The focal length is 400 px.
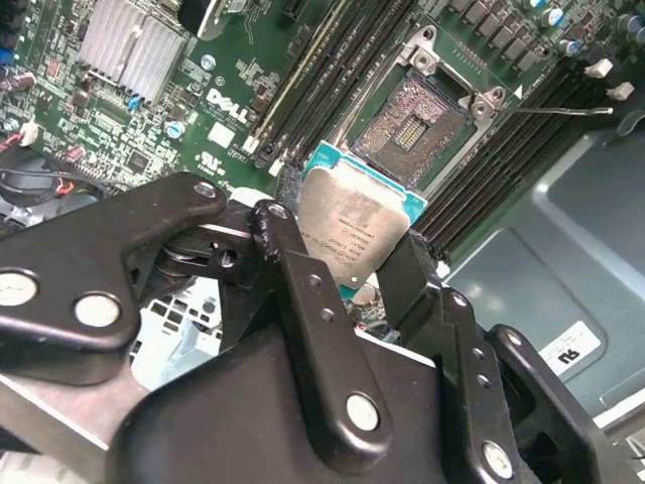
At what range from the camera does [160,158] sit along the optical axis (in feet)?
0.835

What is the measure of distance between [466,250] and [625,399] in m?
0.148

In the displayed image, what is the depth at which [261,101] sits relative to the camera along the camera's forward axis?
23.7 centimetres

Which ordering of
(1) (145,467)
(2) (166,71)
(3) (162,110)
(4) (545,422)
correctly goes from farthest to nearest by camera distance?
(3) (162,110)
(2) (166,71)
(4) (545,422)
(1) (145,467)

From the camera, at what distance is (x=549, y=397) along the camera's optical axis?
9.6 cm

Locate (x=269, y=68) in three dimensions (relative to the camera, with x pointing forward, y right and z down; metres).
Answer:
(0.229, -0.030, -0.099)

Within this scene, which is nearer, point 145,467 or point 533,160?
point 145,467

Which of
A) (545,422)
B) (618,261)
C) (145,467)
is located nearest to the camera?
(145,467)

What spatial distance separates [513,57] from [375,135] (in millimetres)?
87

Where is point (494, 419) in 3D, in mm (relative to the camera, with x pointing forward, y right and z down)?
(75, 33, 34)

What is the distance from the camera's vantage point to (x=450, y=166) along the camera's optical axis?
0.849 ft

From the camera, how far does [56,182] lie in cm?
25.2

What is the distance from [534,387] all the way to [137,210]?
103mm

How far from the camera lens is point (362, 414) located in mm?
61

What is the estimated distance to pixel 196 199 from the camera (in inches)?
3.84

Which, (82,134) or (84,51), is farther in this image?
(82,134)

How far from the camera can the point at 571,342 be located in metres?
0.191

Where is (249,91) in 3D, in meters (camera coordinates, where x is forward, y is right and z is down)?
(0.235, -0.042, -0.088)

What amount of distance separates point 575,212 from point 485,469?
0.214 metres

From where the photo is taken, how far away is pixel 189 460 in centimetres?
5.1

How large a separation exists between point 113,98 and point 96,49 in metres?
0.029

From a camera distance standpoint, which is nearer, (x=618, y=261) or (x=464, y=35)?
(x=618, y=261)

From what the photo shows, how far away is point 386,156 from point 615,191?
0.128 metres
